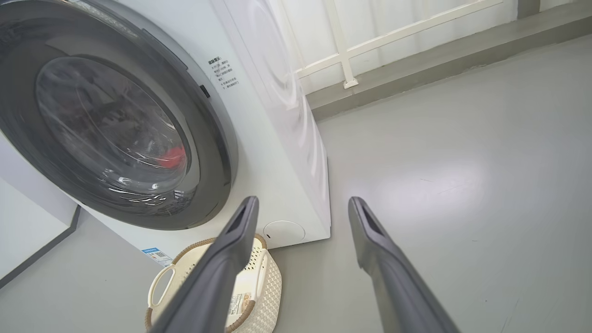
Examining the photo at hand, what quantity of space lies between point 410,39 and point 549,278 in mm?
1318

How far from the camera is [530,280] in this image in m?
0.409

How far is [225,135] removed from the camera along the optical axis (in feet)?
1.351

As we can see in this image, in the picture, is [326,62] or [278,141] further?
[326,62]

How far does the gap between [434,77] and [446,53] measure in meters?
0.160

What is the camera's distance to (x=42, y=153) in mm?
489

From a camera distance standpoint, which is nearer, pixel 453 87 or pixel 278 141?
pixel 278 141

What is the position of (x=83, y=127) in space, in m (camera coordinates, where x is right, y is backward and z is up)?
(-0.482, -0.499, 0.134)

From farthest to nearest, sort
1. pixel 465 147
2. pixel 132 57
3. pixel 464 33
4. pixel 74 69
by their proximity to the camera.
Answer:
pixel 464 33 > pixel 465 147 > pixel 74 69 > pixel 132 57

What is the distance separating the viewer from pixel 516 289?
40.9 cm

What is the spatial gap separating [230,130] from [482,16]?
1.536 metres

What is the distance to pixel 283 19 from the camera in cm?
114.9

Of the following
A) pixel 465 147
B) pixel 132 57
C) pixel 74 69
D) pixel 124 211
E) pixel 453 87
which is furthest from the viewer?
pixel 453 87

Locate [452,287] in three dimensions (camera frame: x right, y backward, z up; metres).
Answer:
(0.322, -0.459, -0.207)

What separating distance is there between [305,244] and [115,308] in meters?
0.773

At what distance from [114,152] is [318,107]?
982 millimetres

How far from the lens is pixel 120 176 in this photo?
1.897ft

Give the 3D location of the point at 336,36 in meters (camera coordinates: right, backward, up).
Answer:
(0.210, -1.154, 0.774)

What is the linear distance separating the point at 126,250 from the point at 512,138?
64.23 inches

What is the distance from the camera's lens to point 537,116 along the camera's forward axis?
2.249 ft

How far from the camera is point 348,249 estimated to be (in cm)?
62.4

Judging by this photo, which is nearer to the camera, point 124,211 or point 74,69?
point 74,69

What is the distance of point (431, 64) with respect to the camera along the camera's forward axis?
1.096 metres
